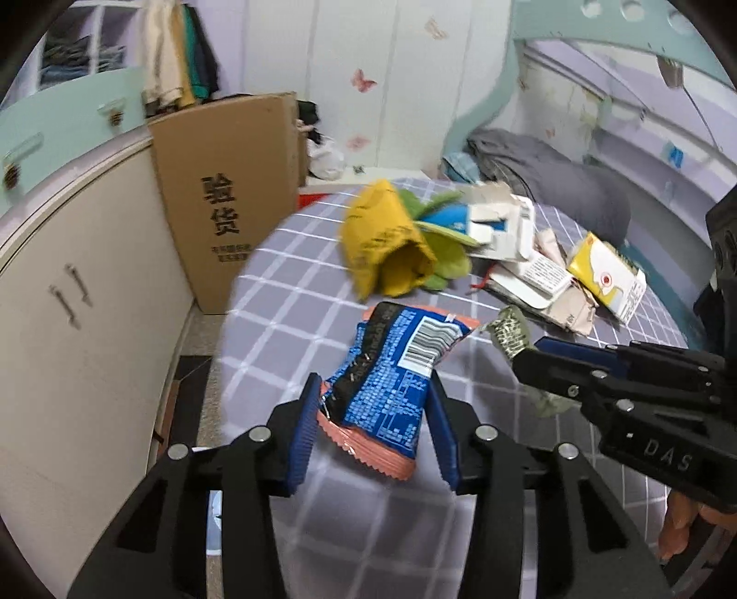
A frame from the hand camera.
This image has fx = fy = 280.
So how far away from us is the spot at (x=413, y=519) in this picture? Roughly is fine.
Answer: Along the camera's viewing axis, the spot at (x=413, y=519) is 0.10 metres out.
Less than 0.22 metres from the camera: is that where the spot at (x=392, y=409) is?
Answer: yes
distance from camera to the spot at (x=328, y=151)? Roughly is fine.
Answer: Looking through the camera, the spot at (x=328, y=151) is about 1.13 metres away.
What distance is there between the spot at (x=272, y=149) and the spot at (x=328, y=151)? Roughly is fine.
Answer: A straight line from the spot at (x=272, y=149) to the spot at (x=328, y=151) would be 0.52 metres long.
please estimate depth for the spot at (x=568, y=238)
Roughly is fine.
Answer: In camera coordinates, the spot at (x=568, y=238) has a depth of 0.34 metres.
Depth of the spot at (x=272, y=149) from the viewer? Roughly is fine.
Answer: From the viewpoint of this photo, the spot at (x=272, y=149) is 0.69 metres away.
